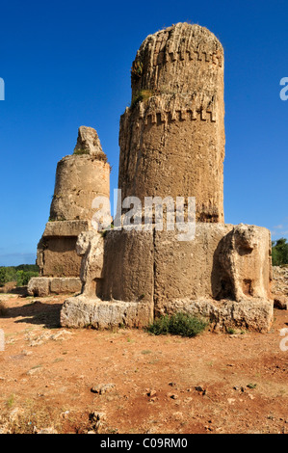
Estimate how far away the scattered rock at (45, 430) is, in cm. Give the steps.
Edges: (33, 430), (57, 430)
Real size: about 15.6 cm
Size in the image = 57 - 33 = 24 px
Focal length: about 330 px
Distance = focal length * real size / size in the image = 330 * 15.6 / 24 = 214.5 cm
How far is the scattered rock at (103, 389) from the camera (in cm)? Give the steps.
Edges: (90, 389), (113, 387)
Real size: about 20.2 cm
Size in the image = sqrt((113 - 90)^2 + (389 - 387)^2) = 23 px
Distance = focal length * real size / size in the image = 330 * 20.2 / 23 = 289.8 cm
